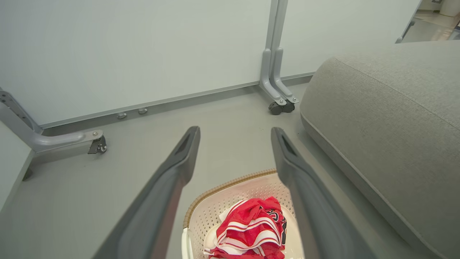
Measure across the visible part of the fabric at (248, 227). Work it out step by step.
Actual span: about 16.4 cm
Edges: (218, 227), (285, 227)
Apparent span = 285 - 218 = 67 px
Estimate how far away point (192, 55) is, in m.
0.688
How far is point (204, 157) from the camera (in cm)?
63.5
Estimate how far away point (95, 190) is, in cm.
53.7
